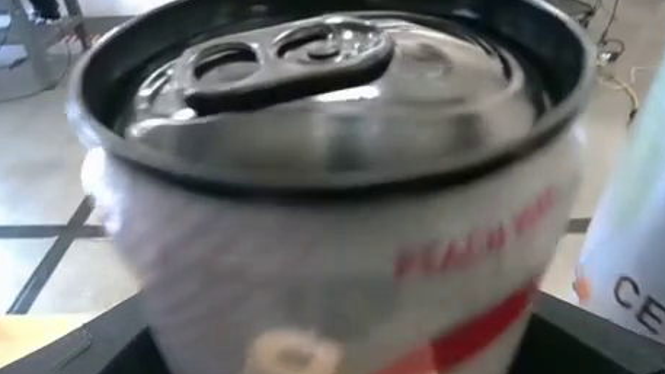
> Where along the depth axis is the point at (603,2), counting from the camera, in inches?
Roughly 123.6 in from the viewpoint.
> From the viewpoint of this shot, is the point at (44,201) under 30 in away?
no
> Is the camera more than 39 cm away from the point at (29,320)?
no
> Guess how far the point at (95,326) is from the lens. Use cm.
That's 7.1 cm.
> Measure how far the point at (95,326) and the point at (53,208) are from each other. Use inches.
79.0 in or so.
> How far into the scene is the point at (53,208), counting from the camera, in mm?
The camera is 1773 mm from the point at (53,208).
